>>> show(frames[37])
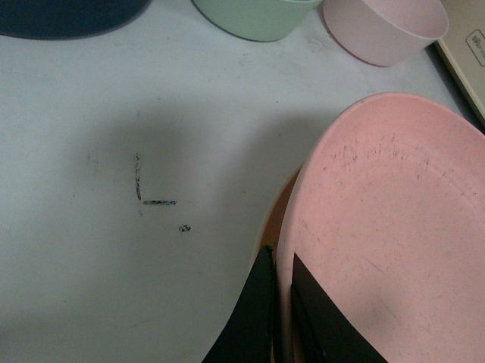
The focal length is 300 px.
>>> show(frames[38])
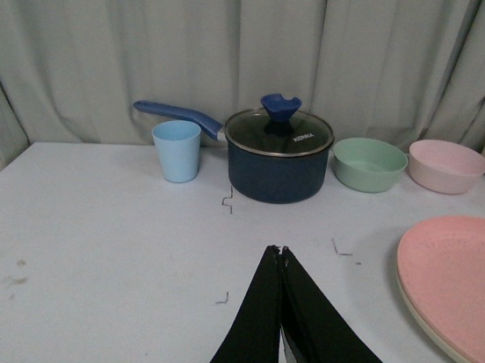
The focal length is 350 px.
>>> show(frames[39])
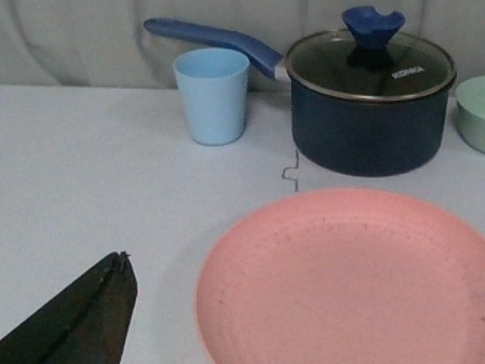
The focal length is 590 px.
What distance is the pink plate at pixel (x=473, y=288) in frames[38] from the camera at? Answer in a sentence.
The estimated depth of the pink plate at pixel (x=473, y=288) in frames[38] from the camera is 39.5 centimetres.
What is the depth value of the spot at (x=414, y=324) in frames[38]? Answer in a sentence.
The estimated depth of the spot at (x=414, y=324) in frames[38] from the camera is 36.6 centimetres.
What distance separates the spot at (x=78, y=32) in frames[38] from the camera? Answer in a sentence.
The camera sees the spot at (x=78, y=32) in frames[38] at a depth of 52.4 centimetres.
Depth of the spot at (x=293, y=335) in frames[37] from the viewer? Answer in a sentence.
The distance between the lens and the spot at (x=293, y=335) in frames[37] is 7.7 centimetres.
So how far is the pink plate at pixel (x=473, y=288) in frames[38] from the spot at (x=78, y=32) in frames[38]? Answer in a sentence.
The 3D distance between the pink plate at pixel (x=473, y=288) in frames[38] and the spot at (x=78, y=32) in frames[38] comes to 63.0 centimetres.
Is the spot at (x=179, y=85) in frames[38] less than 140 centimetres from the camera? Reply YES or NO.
YES
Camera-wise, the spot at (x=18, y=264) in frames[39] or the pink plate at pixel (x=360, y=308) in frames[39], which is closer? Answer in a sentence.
Between the spot at (x=18, y=264) in frames[39] and the pink plate at pixel (x=360, y=308) in frames[39], the one more in the foreground is the pink plate at pixel (x=360, y=308) in frames[39].
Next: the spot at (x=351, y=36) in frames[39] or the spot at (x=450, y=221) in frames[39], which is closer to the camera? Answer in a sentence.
Out of the spot at (x=351, y=36) in frames[39] and the spot at (x=450, y=221) in frames[39], closest to the camera is the spot at (x=450, y=221) in frames[39].
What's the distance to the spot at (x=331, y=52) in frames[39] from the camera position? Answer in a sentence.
The spot at (x=331, y=52) in frames[39] is at a depth of 57.8 centimetres.
